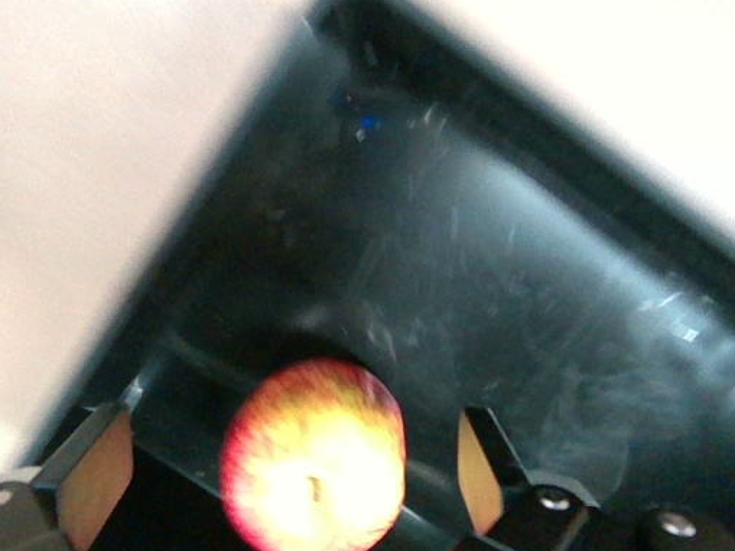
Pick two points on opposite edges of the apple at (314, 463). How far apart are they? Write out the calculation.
Actual size ≈ 6.7 cm
Edge pixels: (220, 463), (406, 463)
Size in pixels = 406 - 220 = 186 px
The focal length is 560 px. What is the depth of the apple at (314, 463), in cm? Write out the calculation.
Depth = focal length · actual size / size in pixels = 560 · 6.7 / 186 = 20.2 cm
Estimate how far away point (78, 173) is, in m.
0.247
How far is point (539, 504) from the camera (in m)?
0.106
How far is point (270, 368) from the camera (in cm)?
25.8
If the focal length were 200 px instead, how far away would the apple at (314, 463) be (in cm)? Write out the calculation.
Depth = focal length · actual size / size in pixels = 200 · 6.7 / 186 = 7.2 cm
